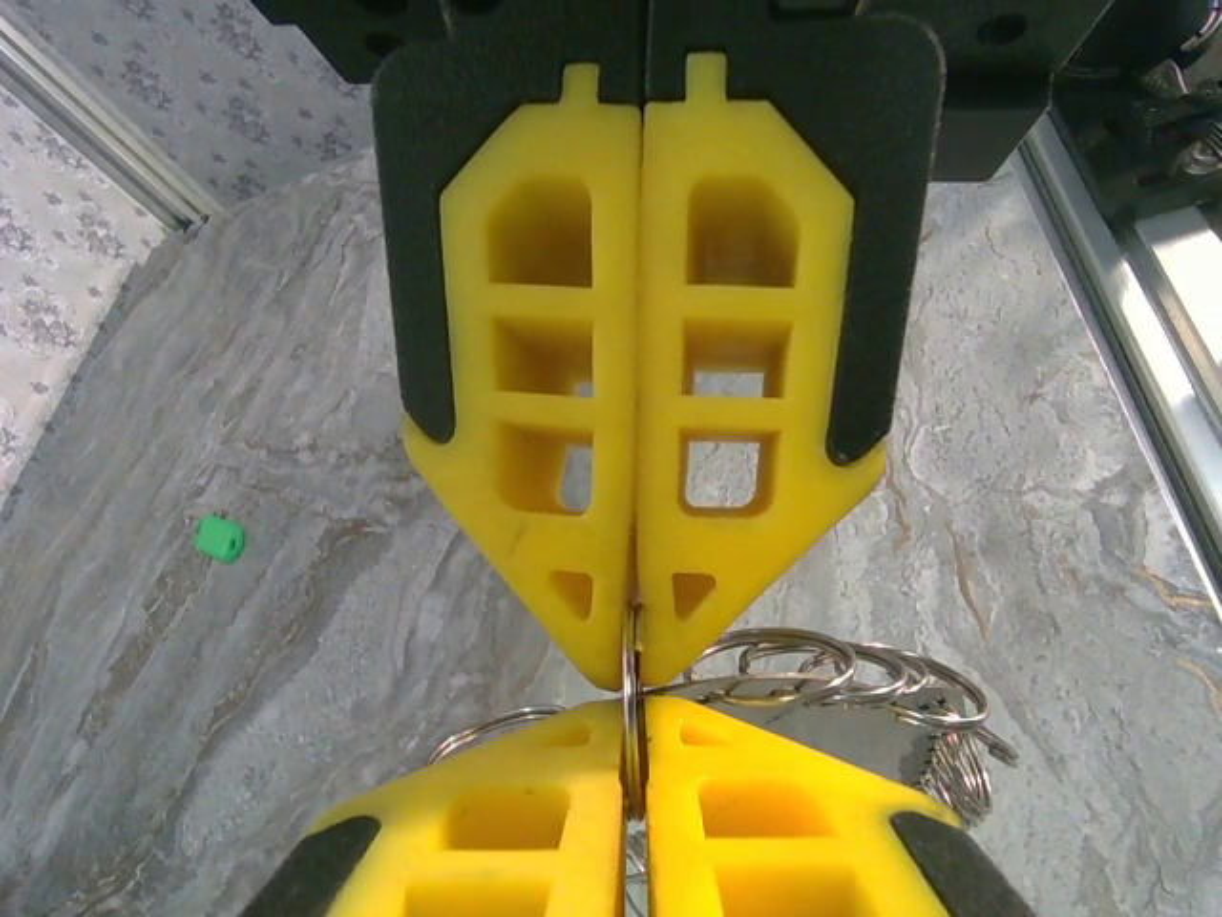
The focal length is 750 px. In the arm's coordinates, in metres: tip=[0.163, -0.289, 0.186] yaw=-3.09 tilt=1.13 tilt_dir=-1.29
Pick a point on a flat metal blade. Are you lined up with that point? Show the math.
Flat metal blade: at (898, 742)
Going straight down, the gripper lands at: (881, 889)
Gap right in the picture: about 0.013 m
Gap up in the picture: about 0.040 m
Picture right, in the arm's axes = (cos(yaw), sin(yaw)) = (cos(-3.09), sin(-3.09)) = (-0.999, -0.052)
Picture up, in the arm's axes = (-sin(yaw), cos(yaw)) = (0.052, -0.999)
Move = gap right * picture right + gap up * picture up = 0.013 * (-0.999, -0.052) + 0.040 * (0.052, -0.999) = (-0.011, -0.041) m
New position = tip + move = (0.163, -0.289) + (-0.011, -0.041) = (0.152, -0.330) m
Distance to move = sqrt((-0.011)^2 + (-0.041)^2) = 0.042 m
Lined up (within 0.02 m)? 0.042 >= 0.02, so no
